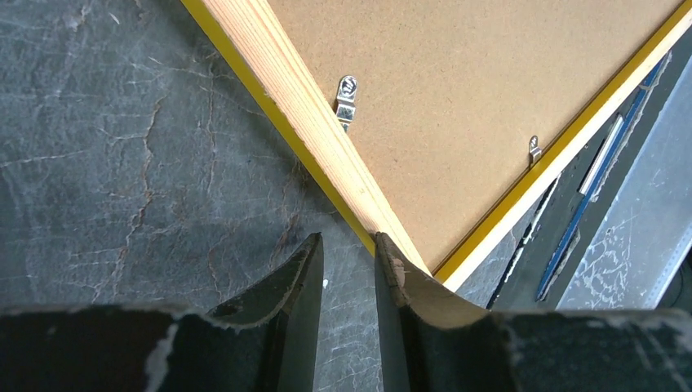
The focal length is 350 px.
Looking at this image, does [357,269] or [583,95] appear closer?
[357,269]

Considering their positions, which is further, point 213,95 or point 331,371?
point 331,371

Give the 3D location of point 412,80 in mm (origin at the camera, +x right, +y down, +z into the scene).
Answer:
(25, -49, 147)

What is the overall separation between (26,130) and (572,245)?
35.6 cm

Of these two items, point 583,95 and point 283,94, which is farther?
point 583,95

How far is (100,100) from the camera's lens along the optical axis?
0.322 feet

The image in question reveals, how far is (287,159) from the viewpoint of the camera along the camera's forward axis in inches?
5.36

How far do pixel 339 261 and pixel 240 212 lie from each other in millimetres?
57

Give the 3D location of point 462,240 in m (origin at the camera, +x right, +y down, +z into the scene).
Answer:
(0.064, 0.025, 0.204)

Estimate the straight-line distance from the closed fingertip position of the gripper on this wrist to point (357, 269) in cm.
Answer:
3.5

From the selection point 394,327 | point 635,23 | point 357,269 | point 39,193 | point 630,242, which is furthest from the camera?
point 630,242

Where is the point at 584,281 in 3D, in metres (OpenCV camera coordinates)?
(0.243, 0.088, 0.365)

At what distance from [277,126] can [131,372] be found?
0.094m

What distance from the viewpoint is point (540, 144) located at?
0.696ft

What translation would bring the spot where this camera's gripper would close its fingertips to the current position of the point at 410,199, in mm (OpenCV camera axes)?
(31, -17, 21)

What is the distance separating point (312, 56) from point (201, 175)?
0.055 meters

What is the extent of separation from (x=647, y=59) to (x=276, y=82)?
0.265m

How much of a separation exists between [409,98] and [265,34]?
0.071m

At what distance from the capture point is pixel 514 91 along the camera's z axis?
0.184 m

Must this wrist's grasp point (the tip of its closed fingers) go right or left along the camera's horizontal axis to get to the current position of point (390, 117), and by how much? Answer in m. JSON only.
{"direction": "right", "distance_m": 0.018}

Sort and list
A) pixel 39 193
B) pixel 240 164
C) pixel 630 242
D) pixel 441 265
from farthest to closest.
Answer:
pixel 630 242 → pixel 441 265 → pixel 240 164 → pixel 39 193

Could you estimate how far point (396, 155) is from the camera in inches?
6.15

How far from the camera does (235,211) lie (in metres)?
0.132

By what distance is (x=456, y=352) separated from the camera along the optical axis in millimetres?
44

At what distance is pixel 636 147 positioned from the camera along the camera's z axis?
12.60 inches

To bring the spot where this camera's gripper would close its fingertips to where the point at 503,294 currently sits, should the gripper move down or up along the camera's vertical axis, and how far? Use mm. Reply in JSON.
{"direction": "down", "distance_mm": 58}

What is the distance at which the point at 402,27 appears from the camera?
0.447 feet
